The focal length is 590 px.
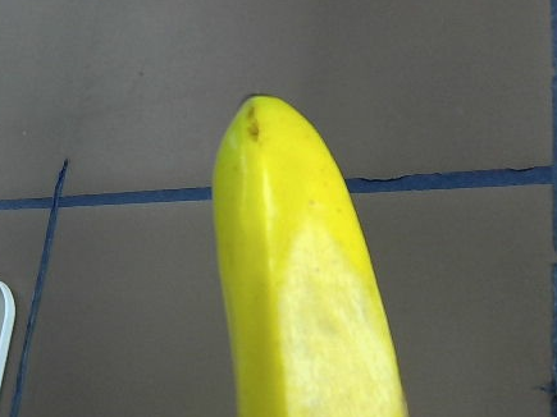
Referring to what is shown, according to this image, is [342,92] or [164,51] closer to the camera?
[342,92]

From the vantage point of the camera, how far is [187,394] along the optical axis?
1.301 feet

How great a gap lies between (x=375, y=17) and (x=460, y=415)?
25.6 cm

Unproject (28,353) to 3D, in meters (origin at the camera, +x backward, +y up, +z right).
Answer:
(-0.487, -0.121, -0.208)

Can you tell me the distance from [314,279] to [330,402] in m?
0.03

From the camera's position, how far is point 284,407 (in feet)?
0.40

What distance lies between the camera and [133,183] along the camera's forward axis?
0.48 meters

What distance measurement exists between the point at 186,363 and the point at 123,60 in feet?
0.90

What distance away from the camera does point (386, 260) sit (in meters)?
0.35

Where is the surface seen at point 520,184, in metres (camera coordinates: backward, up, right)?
(-0.325, 0.013, 0.131)

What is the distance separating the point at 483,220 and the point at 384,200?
6.0 cm

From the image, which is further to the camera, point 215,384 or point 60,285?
point 60,285

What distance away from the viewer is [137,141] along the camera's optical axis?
0.49m

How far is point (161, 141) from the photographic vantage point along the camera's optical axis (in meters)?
0.47

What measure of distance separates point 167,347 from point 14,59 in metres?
0.38

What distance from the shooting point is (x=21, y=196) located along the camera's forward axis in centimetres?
54.7

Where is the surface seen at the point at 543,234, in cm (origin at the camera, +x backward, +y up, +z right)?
(-31.2, -1.4, 13.9)

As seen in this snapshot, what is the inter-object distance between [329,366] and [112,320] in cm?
35.4

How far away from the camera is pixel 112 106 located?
515 mm

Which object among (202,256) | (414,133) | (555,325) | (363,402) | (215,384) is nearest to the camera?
(363,402)

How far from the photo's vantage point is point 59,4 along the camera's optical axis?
0.60 m

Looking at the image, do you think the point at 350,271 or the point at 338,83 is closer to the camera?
the point at 350,271

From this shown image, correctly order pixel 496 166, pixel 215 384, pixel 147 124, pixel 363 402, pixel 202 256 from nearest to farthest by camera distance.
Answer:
pixel 363 402 → pixel 496 166 → pixel 215 384 → pixel 202 256 → pixel 147 124
